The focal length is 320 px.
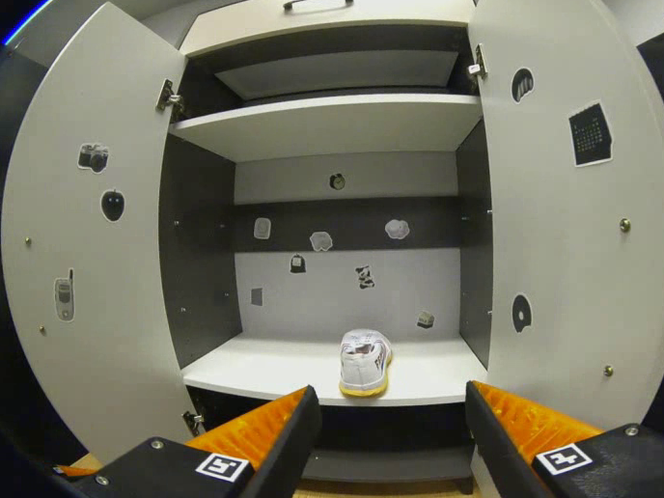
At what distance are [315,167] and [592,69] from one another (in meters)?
0.56

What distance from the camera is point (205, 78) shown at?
0.47 metres

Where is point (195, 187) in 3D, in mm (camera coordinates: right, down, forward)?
(-255, -123, 514)

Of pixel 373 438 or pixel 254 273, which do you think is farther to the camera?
pixel 254 273

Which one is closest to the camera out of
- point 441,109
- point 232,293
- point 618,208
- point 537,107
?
point 618,208

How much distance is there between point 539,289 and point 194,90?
61.8 cm

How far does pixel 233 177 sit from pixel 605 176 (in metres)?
0.67

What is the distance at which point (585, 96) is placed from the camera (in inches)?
4.62

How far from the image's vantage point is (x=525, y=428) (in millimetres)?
85

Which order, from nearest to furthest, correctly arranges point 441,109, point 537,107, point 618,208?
point 618,208 < point 537,107 < point 441,109

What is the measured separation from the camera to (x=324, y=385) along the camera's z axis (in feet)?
1.33

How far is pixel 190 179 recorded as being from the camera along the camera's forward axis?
0.50 m

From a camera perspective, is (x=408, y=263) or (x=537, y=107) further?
(x=408, y=263)

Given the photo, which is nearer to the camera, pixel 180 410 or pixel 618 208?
pixel 618 208

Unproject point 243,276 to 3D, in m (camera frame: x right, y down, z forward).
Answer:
(-0.197, 0.068, 0.659)

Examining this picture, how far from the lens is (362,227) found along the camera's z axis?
61.3 cm

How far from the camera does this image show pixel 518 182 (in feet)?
0.80

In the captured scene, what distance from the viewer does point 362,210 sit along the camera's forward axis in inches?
24.12

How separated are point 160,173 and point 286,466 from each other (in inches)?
18.00

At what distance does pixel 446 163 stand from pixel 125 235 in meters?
0.59

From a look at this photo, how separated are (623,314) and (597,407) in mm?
73

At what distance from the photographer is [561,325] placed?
0.17m

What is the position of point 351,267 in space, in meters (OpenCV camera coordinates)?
(0.040, 0.043, 0.620)
